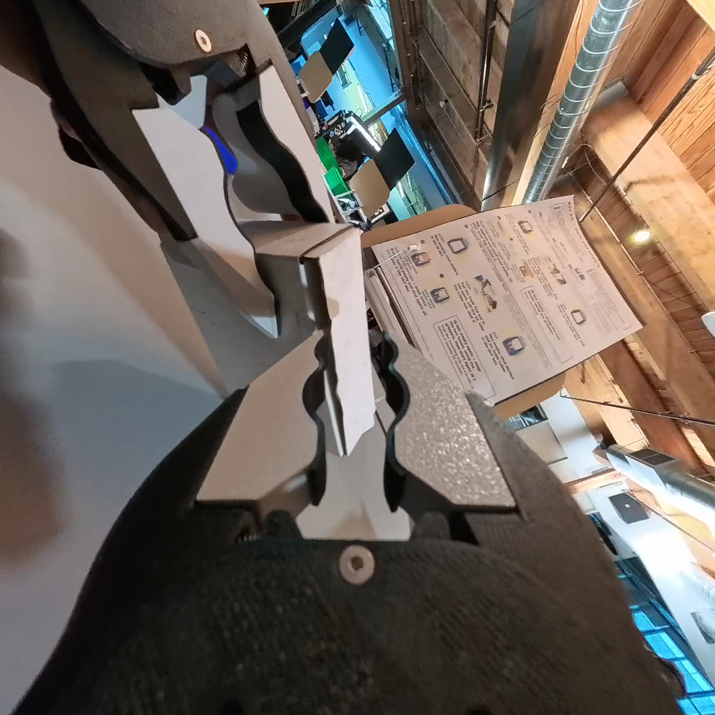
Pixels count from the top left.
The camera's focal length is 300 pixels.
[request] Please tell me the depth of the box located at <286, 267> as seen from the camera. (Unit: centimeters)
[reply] 14 centimetres
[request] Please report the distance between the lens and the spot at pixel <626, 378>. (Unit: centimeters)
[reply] 469 centimetres
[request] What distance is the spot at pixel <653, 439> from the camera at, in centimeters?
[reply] 457 centimetres
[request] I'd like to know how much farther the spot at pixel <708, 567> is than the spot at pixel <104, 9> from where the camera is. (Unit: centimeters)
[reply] 469 centimetres
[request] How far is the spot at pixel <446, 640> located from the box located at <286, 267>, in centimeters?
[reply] 14 centimetres
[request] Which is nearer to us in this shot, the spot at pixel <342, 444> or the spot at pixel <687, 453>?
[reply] the spot at pixel <342, 444>
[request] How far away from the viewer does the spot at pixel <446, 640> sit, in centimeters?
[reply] 4 centimetres
